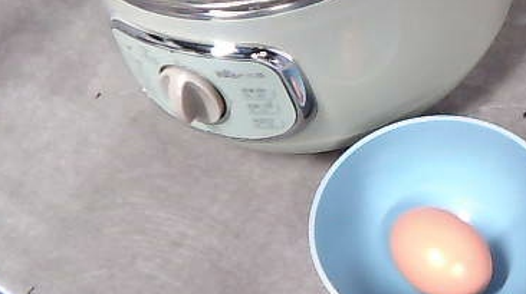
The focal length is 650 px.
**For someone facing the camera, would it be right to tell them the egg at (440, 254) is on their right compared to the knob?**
No.

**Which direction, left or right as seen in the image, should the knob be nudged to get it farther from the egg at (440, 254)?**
Left.

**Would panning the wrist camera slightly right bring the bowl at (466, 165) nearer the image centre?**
Yes.

